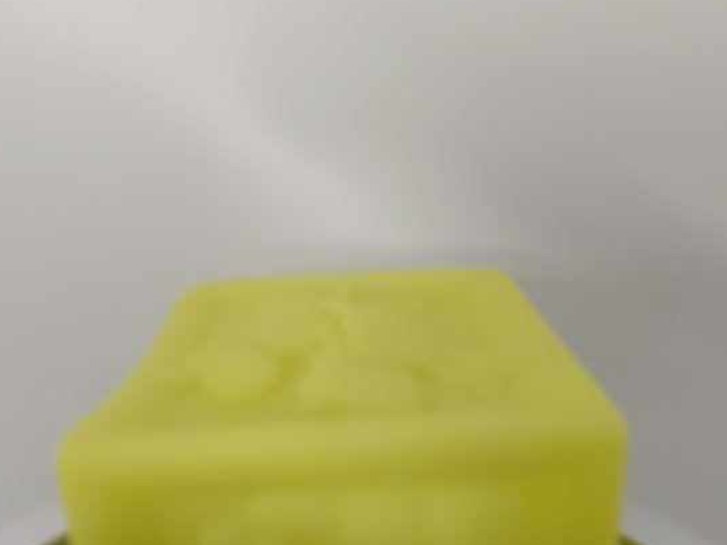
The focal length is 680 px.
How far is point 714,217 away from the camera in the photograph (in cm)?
13.4

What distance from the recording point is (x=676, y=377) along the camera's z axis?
14.3cm

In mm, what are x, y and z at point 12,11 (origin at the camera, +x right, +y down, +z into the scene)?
(-63, -47, 122)

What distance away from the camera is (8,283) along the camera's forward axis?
0.14 m

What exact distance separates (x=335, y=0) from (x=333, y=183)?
3.3 centimetres

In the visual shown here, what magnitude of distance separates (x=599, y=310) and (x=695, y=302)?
0.02 m

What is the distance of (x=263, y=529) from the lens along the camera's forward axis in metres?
0.07

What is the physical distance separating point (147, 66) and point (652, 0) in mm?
91

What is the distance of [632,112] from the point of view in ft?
0.42

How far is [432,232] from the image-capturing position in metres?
0.13

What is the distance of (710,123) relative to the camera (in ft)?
0.42

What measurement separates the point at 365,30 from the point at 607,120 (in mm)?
48

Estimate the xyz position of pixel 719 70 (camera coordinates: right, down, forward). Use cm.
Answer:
(6.5, -3.7, 12.6)

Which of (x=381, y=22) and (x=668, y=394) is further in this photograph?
(x=668, y=394)

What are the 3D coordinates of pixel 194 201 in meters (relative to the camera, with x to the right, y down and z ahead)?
(-0.033, -0.014, 0.132)

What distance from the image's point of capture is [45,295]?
0.451 feet

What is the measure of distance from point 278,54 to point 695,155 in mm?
80

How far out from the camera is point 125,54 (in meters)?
0.12

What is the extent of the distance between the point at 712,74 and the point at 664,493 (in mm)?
88

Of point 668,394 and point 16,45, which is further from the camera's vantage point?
point 668,394
